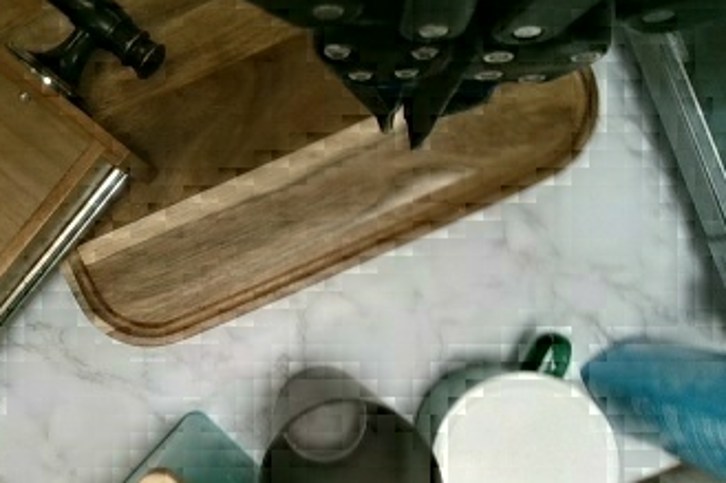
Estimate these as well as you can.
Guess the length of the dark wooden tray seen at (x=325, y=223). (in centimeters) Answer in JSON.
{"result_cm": 39.7}
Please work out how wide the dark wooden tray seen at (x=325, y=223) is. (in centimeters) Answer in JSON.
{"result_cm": 9.1}
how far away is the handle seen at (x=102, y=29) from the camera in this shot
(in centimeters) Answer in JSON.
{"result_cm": 40.8}
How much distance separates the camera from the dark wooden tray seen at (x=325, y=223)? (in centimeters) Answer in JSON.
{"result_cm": 48.3}
